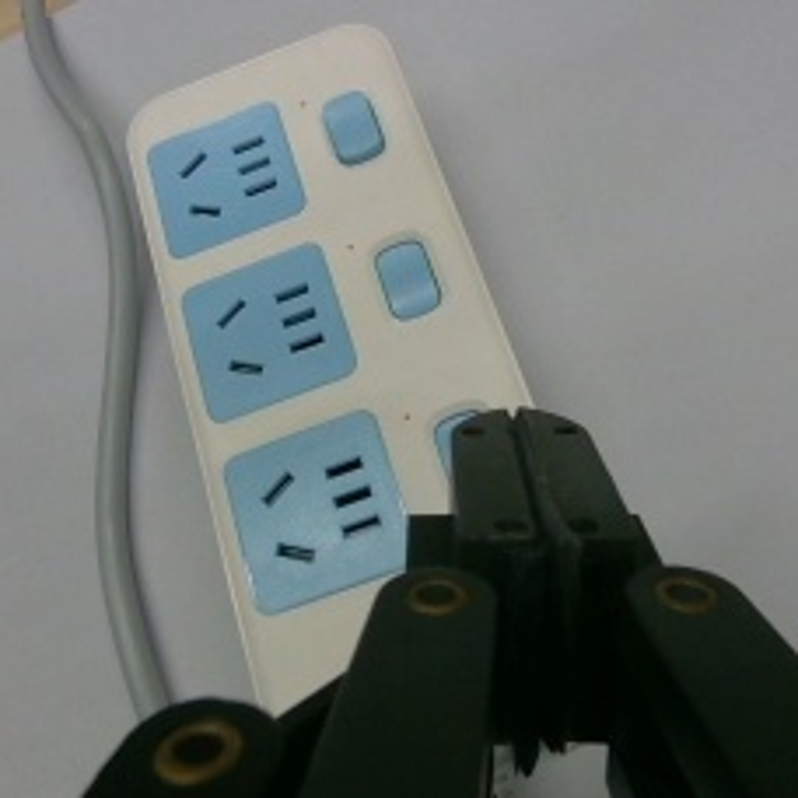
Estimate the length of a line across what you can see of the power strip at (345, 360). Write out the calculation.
Actual size: about 6.9 cm
Edges: (188, 399), (497, 324)
Size in pixels = sqrt((497 - 188)^2 + (399 - 324)^2) = 318 px
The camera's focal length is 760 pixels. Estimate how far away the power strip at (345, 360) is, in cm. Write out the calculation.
Depth = focal length * actual size / size in pixels = 760 * 6.9 / 318 = 16.5 cm
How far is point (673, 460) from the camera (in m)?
0.176
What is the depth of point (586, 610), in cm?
7.9
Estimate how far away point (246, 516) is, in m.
0.156
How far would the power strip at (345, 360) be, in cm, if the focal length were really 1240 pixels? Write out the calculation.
Depth = focal length * actual size / size in pixels = 1240 * 6.9 / 318 = 26.9 cm
